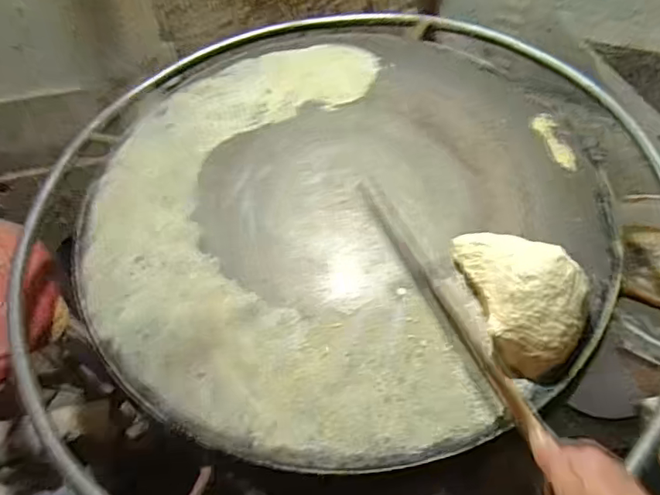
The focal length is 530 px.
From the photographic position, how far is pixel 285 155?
27.18 inches

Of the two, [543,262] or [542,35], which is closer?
[543,262]

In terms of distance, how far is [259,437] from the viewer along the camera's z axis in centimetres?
49.3

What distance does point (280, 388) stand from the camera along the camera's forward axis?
20.38 inches

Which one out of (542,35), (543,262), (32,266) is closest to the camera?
(543,262)

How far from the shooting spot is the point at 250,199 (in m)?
0.653

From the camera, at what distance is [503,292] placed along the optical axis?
509mm

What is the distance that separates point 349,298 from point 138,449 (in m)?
0.689

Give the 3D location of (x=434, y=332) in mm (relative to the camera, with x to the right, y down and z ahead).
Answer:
(107, 87, 541)

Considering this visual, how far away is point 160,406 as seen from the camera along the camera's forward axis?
20.08 inches

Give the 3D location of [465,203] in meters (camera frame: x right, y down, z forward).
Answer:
(0.164, -0.054, 0.639)

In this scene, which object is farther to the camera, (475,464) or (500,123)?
(475,464)

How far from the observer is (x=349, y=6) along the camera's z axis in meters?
1.020

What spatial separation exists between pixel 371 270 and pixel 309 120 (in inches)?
10.06

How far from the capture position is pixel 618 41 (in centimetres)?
89.2

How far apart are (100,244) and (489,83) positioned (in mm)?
557

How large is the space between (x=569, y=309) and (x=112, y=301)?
0.476 m

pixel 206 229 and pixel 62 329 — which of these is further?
pixel 62 329

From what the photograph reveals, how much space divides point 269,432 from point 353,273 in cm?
19.0

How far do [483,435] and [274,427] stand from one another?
0.636 feet

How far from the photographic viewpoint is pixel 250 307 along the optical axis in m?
0.570

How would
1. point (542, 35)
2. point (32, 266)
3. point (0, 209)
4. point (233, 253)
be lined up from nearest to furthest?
1. point (233, 253)
2. point (32, 266)
3. point (542, 35)
4. point (0, 209)

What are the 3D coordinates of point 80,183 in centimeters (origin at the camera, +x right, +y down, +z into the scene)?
(-36.6, -9.4, 77.4)
